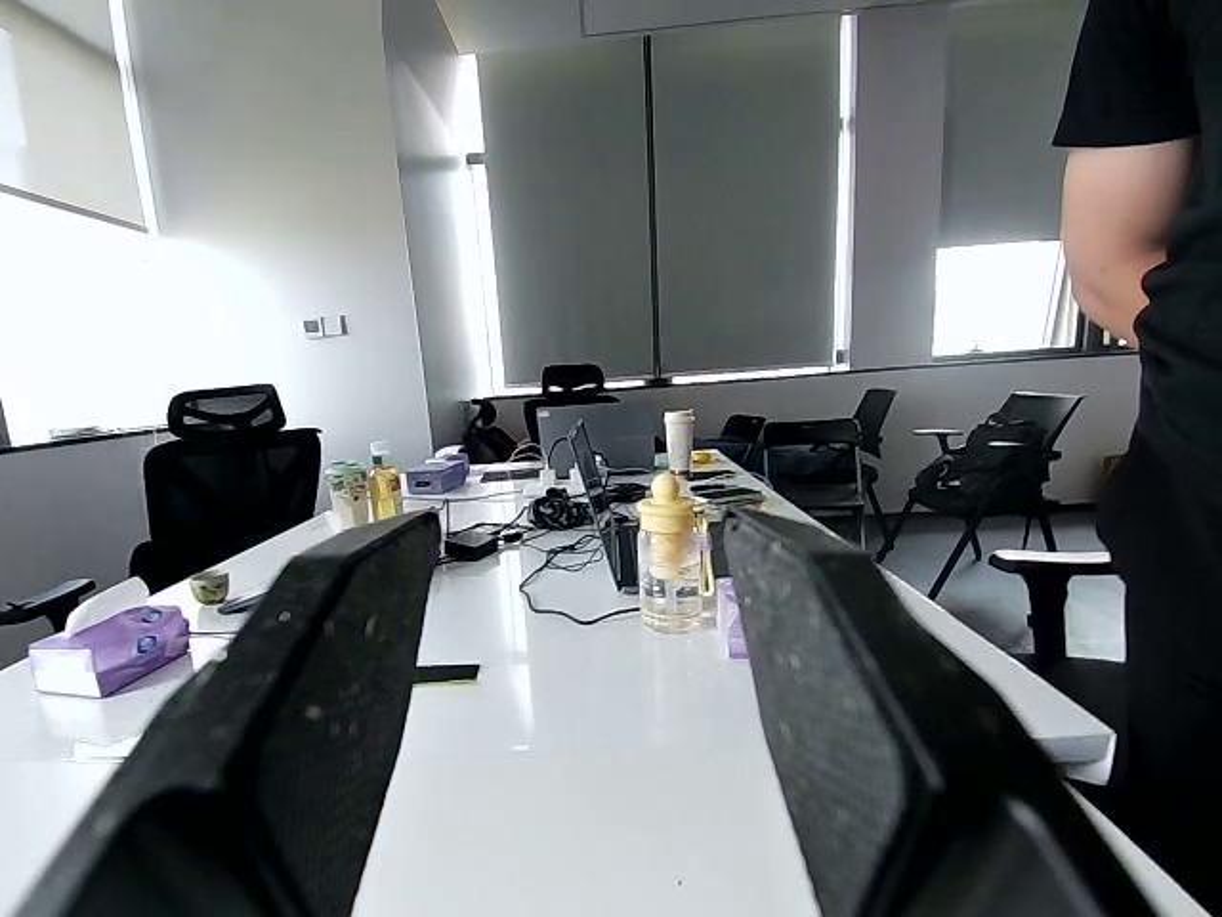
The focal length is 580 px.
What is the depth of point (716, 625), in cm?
69.5
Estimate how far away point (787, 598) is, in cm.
7.6
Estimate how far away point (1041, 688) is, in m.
0.52
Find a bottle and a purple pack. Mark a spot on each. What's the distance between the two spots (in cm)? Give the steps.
Bottle: pixel (669, 554), depth ≈ 67.3 cm
Purple pack: pixel (117, 650), depth ≈ 63.8 cm
Gap across the image ≈ 62.0 cm
Depth gap = 67.3 - 63.8 = 3.5 cm
Distance = √(gap across the image² + depth gap²) = √(62.0² + 3.5²) = 62.1 cm
